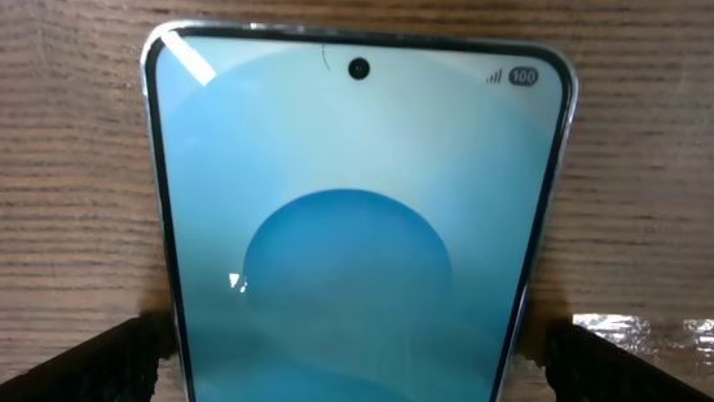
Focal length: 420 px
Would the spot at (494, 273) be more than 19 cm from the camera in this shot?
No
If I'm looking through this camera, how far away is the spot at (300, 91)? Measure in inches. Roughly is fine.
~3 in
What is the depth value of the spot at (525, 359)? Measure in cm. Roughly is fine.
~10 cm
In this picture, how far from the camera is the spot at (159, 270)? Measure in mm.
~93 mm
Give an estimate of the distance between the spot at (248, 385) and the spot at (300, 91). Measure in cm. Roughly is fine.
~7 cm
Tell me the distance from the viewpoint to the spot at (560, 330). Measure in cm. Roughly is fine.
~10 cm
